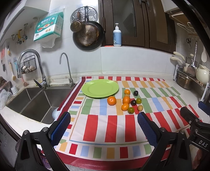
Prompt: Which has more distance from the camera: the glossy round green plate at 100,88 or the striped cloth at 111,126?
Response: glossy round green plate

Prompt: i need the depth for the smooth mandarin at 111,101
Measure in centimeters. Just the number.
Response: 34.2

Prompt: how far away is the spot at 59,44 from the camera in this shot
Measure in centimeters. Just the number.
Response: 51.2

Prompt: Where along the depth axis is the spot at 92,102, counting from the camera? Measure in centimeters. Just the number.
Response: 37.7

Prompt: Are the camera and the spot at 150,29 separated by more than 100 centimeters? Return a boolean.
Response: false

